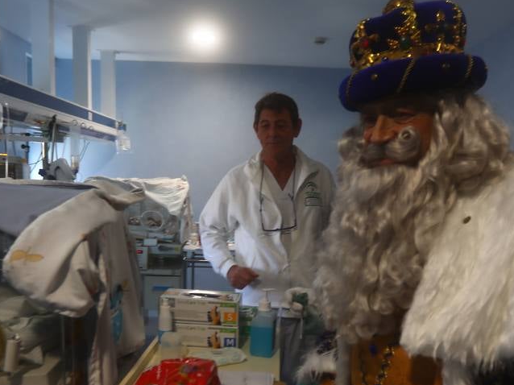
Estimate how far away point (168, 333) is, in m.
1.561
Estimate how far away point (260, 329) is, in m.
1.574
